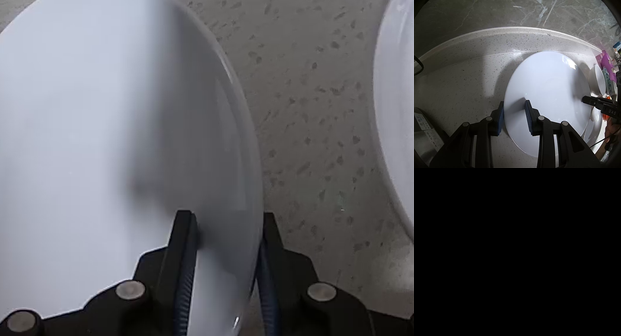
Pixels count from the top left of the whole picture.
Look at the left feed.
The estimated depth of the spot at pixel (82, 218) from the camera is 18.2 centimetres.
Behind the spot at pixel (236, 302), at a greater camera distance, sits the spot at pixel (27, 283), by 7.0 centimetres.
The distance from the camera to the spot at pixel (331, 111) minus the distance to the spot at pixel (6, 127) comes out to -5.7 centimetres.
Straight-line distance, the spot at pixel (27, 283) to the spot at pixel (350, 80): 19.9 centimetres.
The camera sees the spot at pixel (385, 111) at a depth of 8.7 centimetres.
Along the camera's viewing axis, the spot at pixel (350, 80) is 13.4 centimetres out.
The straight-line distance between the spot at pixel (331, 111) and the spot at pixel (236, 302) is 8.1 centimetres.
